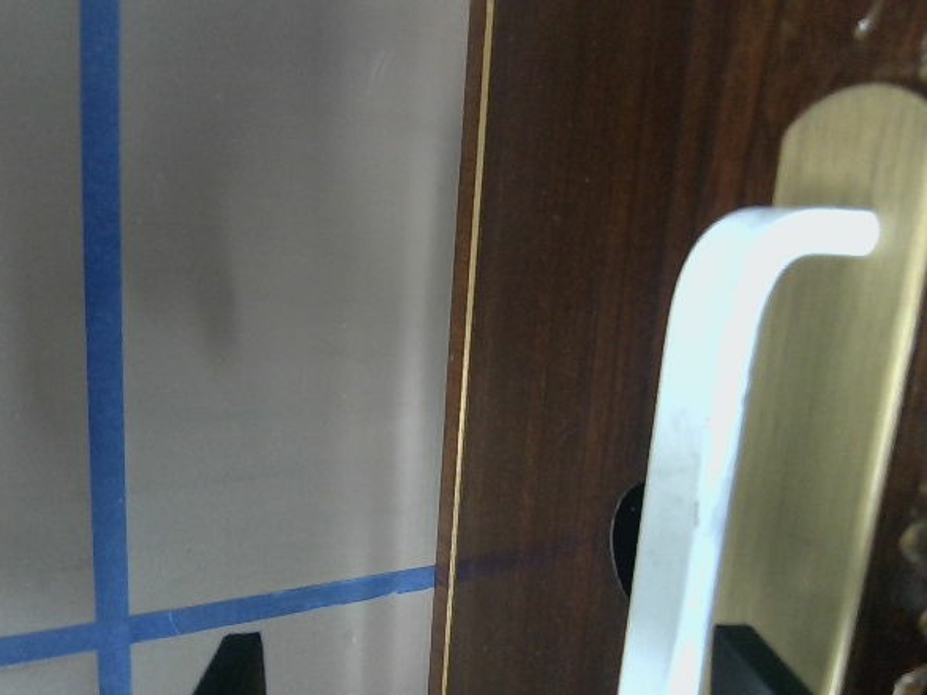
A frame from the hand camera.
Prompt: Compute the distance along the gripper's forward axis from the finger tips to the drawer at (548,316). In cm, please. Answer in JSON.
Response: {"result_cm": 6.6}

Prompt: which direction should the robot hand go, and how much, to face the whitish handle at (681,473) straight on
In cm, please. Answer in JSON. Count right and down as positive.
Response: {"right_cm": 3.0, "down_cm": -4.7}

Prompt: Robot, how far up or down in your own frame do you need to shift to line up with the drawer at (548,316) (cm)? Answer in JSON. Use signs: + is down.
Response: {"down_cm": -7.0}

